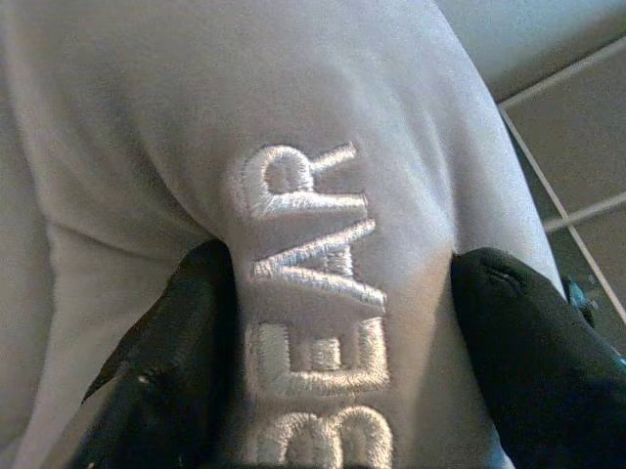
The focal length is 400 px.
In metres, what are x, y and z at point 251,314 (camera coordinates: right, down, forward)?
(-0.012, 0.015, 0.077)

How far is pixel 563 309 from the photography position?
2.76 inches

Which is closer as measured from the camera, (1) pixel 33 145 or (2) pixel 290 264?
(2) pixel 290 264

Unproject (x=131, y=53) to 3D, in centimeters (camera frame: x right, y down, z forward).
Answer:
(-4.1, -4.1, 8.8)

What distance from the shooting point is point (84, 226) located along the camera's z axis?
108 mm

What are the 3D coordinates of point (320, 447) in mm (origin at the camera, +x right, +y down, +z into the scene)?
(1, 35, 66)

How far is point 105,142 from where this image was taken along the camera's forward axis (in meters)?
0.097

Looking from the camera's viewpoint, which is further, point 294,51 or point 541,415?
point 294,51

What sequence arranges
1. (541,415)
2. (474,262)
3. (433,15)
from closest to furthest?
(541,415)
(474,262)
(433,15)

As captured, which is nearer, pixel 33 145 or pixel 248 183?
pixel 248 183

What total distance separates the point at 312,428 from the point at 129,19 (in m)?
0.092

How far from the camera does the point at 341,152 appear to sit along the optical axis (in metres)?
0.084

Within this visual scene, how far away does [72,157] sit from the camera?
103 millimetres

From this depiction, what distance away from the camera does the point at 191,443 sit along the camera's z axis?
0.067 m

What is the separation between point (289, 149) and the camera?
0.081m

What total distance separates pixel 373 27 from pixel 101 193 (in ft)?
0.272

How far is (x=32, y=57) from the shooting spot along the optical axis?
97 mm

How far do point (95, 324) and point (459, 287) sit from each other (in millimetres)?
93

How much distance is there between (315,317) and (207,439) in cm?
2.9

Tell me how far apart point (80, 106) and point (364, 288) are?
0.267 ft

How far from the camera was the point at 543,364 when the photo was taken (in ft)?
0.217

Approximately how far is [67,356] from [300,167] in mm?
80

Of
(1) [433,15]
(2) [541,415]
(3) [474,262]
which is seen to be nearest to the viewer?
(2) [541,415]
